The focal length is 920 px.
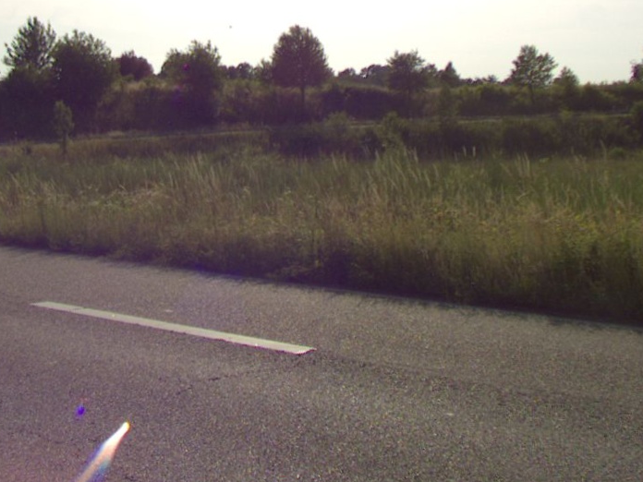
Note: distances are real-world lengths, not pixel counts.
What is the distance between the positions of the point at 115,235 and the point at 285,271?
3.27 metres

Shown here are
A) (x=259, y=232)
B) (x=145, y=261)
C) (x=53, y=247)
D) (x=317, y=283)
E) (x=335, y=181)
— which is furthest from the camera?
(x=335, y=181)

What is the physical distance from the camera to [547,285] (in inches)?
366

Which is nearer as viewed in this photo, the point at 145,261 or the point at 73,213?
the point at 145,261

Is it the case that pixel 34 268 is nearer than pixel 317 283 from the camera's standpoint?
No

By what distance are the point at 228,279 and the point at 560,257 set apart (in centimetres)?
360

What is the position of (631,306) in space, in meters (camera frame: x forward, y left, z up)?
(8.83, -2.65, -0.52)

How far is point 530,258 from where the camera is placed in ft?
31.9

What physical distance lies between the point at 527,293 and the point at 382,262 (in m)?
1.61

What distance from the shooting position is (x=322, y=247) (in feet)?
35.8

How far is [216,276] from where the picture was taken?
1112 centimetres

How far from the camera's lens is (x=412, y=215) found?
35.8ft

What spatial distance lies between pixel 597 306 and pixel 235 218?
4.92 meters

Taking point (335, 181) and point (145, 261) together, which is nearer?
point (145, 261)

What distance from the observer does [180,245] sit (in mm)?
12159

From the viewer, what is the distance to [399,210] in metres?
11.2

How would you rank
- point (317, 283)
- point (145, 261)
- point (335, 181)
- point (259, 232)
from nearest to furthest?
point (317, 283) < point (259, 232) < point (145, 261) < point (335, 181)

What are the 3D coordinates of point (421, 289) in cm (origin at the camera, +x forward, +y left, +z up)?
(994, -99, -47)

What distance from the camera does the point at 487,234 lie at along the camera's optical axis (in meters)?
10.2

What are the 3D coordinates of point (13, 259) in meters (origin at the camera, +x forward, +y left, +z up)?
(12.46, 4.28, -0.29)

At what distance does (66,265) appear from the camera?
11914 millimetres

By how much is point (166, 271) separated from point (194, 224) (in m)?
1.05

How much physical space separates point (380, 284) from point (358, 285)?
24cm
